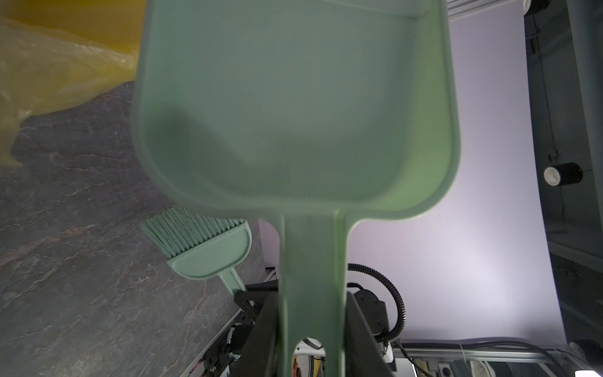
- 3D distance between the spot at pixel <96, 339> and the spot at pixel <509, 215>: 103.7cm.
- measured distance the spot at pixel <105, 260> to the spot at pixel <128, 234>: 4.8cm.
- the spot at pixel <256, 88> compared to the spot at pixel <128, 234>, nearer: The spot at pixel <256, 88>.
